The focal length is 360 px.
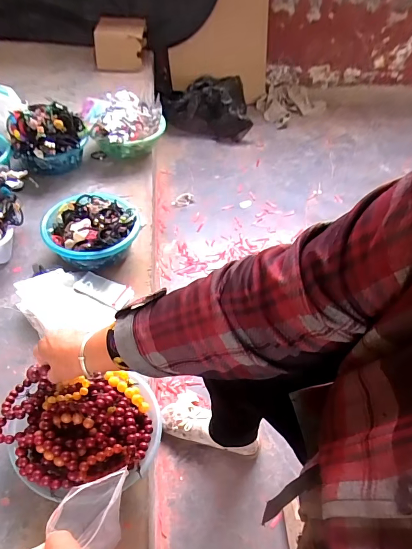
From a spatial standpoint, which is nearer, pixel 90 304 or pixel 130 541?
pixel 130 541

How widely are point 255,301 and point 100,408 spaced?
0.32 meters

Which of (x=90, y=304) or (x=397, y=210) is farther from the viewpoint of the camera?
(x=90, y=304)

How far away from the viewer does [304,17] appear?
2041 mm

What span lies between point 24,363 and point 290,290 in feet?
1.95

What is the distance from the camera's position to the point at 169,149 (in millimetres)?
1706

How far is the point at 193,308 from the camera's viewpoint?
1.195 feet

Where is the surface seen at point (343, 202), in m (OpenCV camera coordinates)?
(0.495, -0.217, 1.529)

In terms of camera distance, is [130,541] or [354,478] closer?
[354,478]

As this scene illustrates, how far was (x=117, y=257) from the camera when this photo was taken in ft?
2.88

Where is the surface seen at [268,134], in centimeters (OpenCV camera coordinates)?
(24.7, -54.2, 184.3)

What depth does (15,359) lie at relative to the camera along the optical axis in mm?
664

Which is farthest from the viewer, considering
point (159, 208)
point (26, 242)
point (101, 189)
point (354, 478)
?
point (159, 208)

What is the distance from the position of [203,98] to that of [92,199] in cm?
103.2

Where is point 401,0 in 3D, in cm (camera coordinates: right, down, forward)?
(81.8, -109.0, 209.2)

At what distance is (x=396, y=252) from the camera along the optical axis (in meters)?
0.24

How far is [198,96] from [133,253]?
108.8cm

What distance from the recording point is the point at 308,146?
6.026ft

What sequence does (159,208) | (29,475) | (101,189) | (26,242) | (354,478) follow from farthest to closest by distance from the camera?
(159,208)
(101,189)
(26,242)
(29,475)
(354,478)

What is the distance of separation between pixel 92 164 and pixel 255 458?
3.435 feet

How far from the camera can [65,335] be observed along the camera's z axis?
1.539 ft

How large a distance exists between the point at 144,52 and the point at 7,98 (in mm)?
780

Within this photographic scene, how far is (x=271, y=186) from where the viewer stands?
1.57 meters
